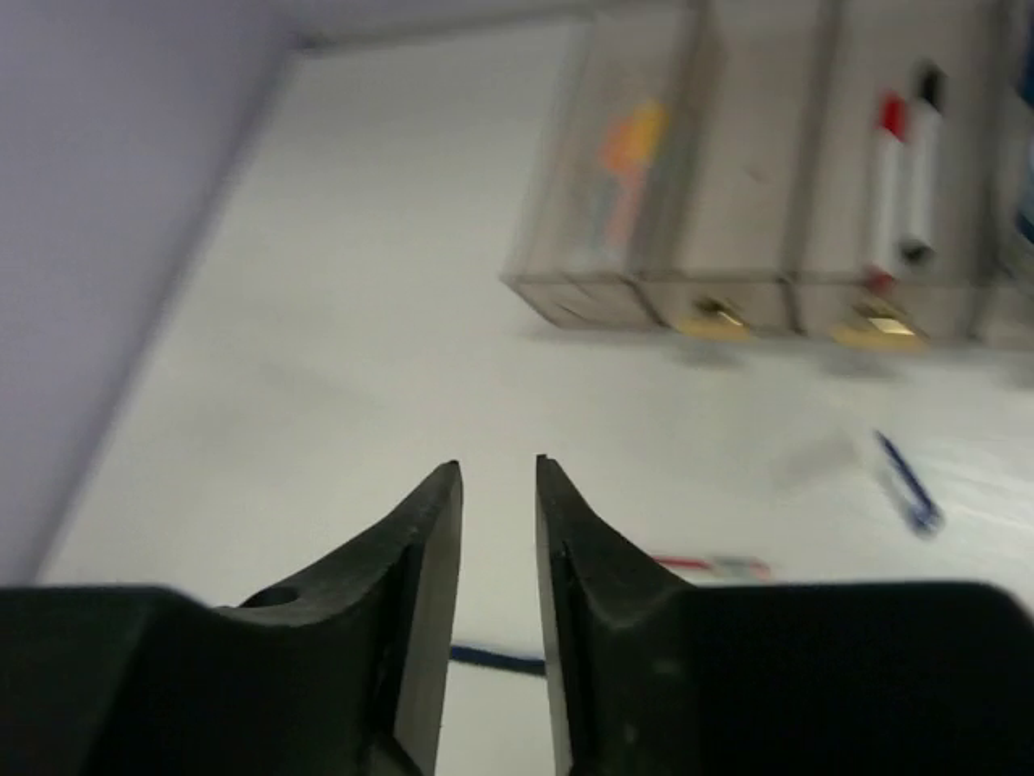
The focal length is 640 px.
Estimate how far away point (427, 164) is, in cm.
55.5
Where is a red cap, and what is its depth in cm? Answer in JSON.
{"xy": [892, 117], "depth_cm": 36.2}
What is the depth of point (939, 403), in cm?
30.9
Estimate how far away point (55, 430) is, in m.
0.630
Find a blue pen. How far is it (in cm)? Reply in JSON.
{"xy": [924, 513], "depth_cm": 29.6}
